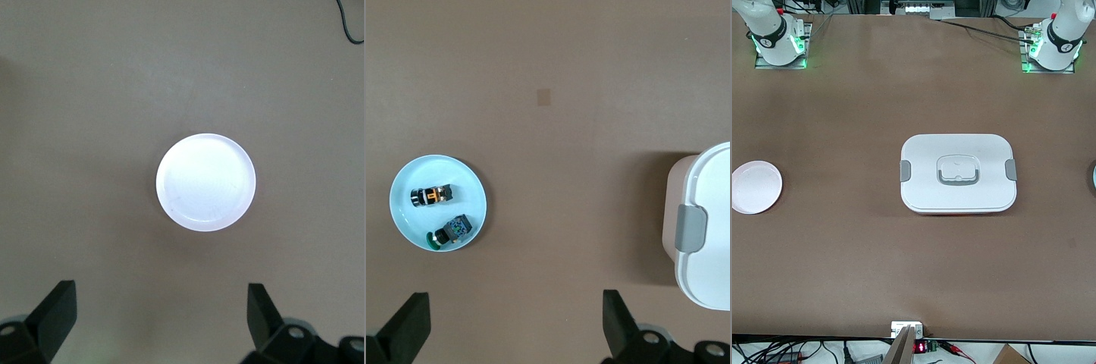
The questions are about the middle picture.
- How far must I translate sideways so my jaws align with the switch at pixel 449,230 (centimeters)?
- 15.1 cm to the left
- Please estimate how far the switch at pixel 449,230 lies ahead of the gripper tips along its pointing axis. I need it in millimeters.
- 375 mm
